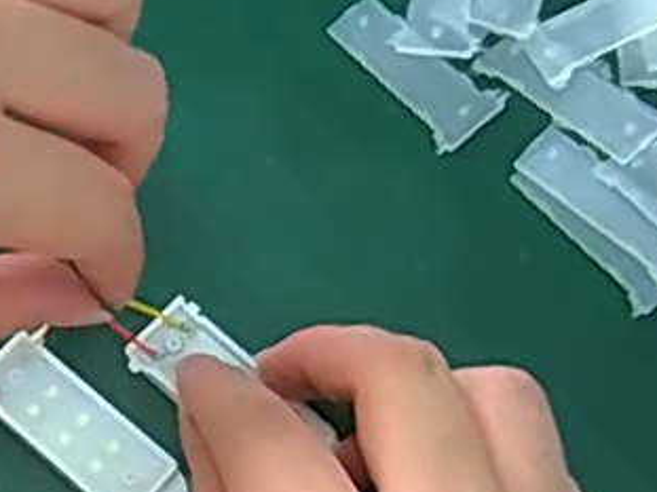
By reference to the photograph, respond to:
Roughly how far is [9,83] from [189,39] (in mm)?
117

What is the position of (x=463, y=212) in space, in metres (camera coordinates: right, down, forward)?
(0.034, -0.009, 0.339)

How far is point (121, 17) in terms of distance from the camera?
26.3cm

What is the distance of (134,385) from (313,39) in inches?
4.26

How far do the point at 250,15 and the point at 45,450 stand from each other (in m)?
0.13

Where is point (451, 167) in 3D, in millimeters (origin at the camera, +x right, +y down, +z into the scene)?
(31, -20, 343)

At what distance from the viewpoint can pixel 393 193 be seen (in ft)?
1.11

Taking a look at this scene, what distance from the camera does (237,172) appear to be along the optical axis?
1.106 feet

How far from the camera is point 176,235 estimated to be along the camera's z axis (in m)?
0.33

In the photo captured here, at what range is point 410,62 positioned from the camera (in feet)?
1.16

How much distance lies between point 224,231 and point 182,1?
0.227 feet

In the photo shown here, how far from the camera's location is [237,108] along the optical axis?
0.34 meters

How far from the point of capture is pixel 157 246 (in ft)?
1.06

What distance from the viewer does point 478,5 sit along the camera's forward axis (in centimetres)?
35.9

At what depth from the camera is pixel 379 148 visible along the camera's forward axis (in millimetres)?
344

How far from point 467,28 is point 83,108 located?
0.455 ft

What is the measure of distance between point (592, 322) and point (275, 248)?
80mm

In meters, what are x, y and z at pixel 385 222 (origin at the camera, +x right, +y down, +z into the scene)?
(0.014, -0.006, 0.337)
